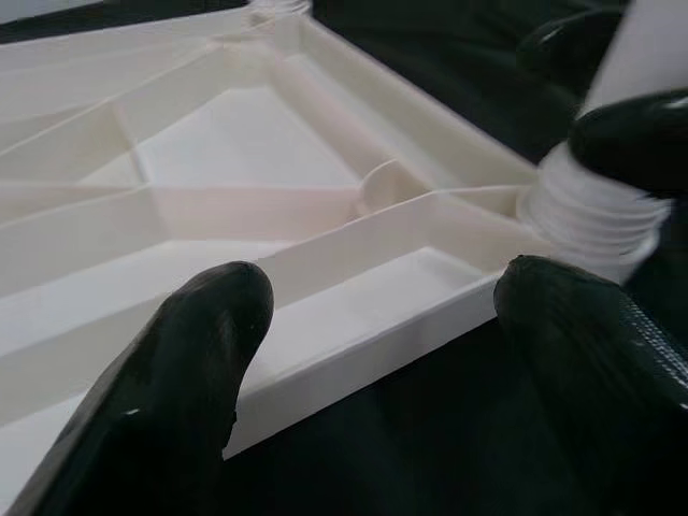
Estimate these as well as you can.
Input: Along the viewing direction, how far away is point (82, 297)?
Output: about 18.5 cm
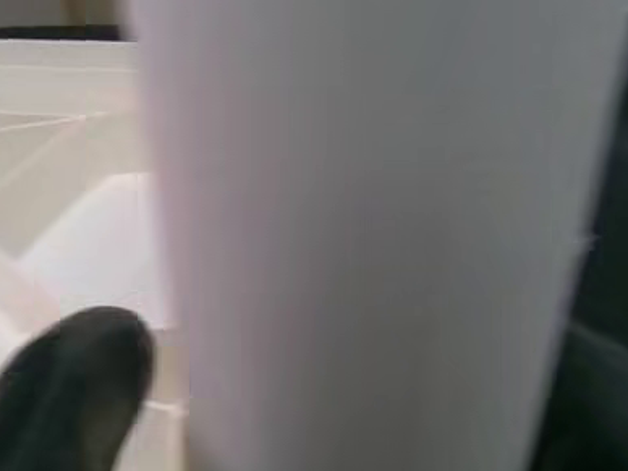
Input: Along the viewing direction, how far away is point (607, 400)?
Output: about 6.6 cm
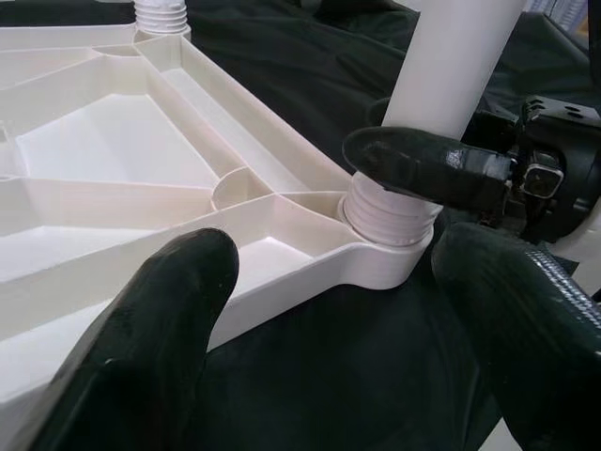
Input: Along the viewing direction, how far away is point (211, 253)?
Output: about 8.7 cm
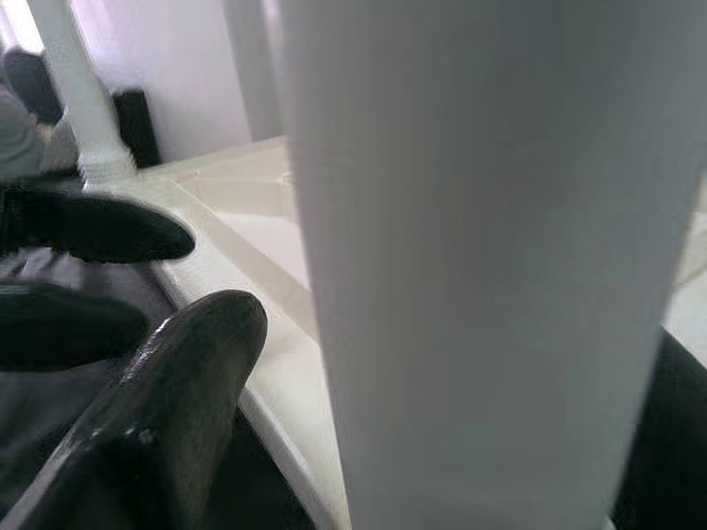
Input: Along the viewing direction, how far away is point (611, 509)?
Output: about 6.5 cm
